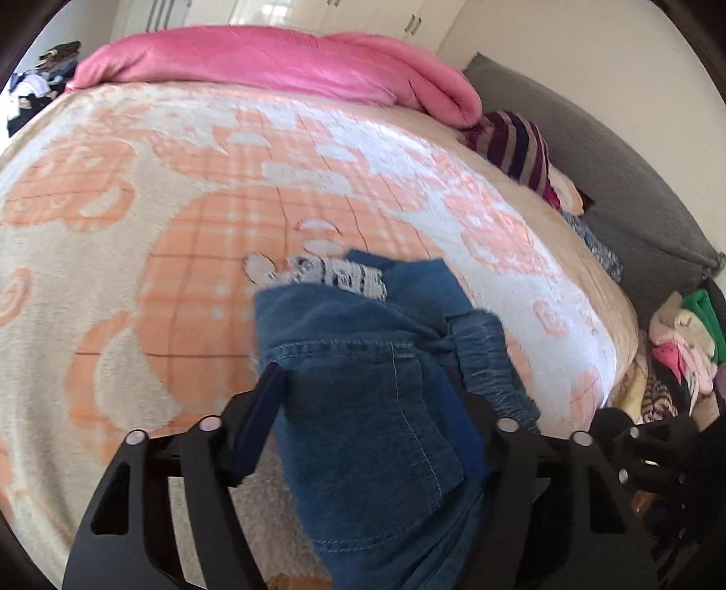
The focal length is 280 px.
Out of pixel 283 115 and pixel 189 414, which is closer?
pixel 189 414

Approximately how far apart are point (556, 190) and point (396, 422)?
1.305m

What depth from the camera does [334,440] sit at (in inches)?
4.23

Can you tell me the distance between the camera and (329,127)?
437 millimetres

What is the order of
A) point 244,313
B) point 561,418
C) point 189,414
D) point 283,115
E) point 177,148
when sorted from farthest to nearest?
point 283,115 → point 177,148 → point 561,418 → point 244,313 → point 189,414

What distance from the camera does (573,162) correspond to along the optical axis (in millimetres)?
1009

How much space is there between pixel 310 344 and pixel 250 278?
0.297ft

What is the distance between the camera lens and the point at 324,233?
250 millimetres

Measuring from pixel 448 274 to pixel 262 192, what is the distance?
7.67 inches

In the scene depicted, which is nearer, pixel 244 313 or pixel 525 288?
pixel 244 313

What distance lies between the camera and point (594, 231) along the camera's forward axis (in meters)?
0.958

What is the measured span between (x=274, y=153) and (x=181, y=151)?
12.0cm

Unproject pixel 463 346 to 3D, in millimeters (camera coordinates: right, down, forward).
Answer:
(59, 27, 151)

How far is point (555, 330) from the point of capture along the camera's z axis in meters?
0.302

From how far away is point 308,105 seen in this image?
493mm

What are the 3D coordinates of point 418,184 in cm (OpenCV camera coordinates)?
(9.0, -17.9, 40.4)

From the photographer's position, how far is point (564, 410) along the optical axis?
227mm

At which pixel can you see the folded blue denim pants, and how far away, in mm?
(372, 390), 123 mm

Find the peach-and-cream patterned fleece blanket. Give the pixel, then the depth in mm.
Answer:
[136, 227], 166 mm
